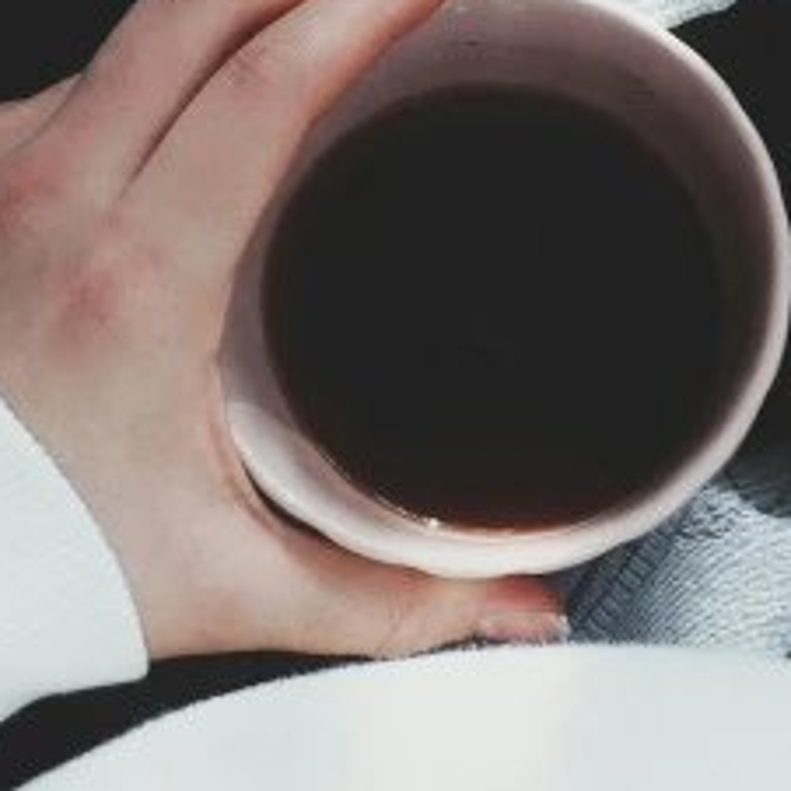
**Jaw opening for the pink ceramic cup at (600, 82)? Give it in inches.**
about 3.4 inches

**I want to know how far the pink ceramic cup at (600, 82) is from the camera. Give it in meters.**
about 0.404 meters

